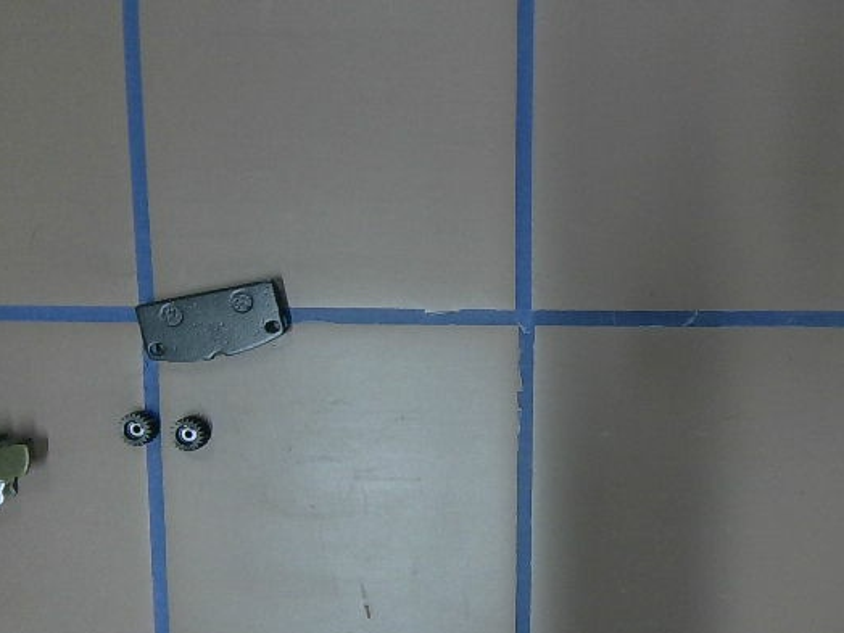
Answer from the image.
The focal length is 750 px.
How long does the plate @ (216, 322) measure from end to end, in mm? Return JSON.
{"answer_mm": 93}
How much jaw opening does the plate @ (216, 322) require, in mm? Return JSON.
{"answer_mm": 41}
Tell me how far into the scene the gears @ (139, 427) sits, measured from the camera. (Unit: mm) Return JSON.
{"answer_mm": 477}
